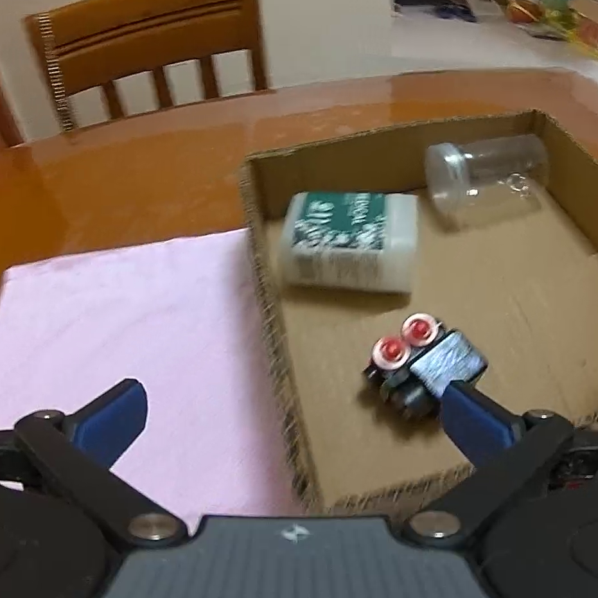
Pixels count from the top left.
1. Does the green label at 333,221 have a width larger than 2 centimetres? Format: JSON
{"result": true}
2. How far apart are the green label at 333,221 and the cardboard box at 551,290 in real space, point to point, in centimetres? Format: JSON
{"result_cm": 15.4}
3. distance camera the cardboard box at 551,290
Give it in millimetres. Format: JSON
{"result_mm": 287}
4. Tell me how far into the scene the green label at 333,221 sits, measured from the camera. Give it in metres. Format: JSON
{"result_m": 0.293}
